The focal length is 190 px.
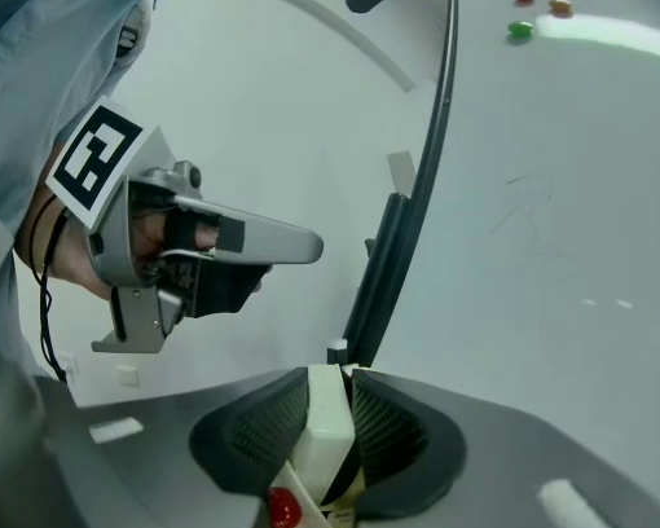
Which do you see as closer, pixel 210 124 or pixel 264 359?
pixel 210 124

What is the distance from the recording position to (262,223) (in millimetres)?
113

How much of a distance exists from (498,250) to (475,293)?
0.112 feet

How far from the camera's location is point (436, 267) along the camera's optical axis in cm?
14.4

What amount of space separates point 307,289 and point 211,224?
2.561 ft

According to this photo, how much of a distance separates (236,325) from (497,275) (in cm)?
83.4

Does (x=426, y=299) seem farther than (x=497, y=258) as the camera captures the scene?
Yes

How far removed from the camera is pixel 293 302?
84.8 cm

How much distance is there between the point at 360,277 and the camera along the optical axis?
101.4 cm

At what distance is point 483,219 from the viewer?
0.395 feet

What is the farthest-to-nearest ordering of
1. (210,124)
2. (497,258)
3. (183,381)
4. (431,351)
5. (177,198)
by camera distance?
(183,381) > (210,124) > (431,351) > (497,258) > (177,198)

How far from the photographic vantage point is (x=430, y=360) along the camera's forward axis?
0.132m

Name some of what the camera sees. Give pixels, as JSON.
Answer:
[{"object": "orange magnet", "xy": [558, 5]}, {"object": "green magnet", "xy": [518, 30]}, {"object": "white eraser", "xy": [328, 427]}]

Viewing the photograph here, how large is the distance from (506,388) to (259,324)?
83.2cm

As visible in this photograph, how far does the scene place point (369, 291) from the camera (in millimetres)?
178

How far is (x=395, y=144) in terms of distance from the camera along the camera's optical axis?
3.079 ft

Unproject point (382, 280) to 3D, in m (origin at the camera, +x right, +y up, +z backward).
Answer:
(0.048, -0.015, -0.175)

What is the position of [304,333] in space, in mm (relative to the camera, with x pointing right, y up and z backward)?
(-124, -335, -912)
